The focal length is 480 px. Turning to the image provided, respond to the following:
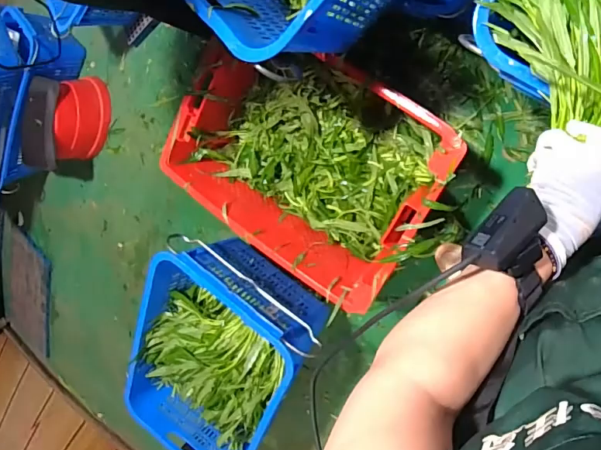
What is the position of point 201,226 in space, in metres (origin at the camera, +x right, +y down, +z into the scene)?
(-0.341, 0.000, 1.589)

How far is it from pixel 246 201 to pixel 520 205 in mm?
913

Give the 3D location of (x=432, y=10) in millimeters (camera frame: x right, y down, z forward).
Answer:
(213, -404, 809)

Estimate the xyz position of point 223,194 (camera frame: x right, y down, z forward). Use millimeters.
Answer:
(-193, -75, 1158)

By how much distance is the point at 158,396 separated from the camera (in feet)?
4.74

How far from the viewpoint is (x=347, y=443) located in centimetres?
24.0

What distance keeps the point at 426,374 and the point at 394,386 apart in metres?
0.02

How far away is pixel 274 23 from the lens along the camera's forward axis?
2.622 feet

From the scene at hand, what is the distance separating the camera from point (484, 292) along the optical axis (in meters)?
0.31

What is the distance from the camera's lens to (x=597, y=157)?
356 mm

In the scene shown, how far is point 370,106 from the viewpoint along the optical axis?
1.02 m

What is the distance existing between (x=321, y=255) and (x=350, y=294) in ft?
0.49

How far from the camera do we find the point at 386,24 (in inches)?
45.08

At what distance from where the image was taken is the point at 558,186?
1.171 ft

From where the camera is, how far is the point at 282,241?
1096 mm
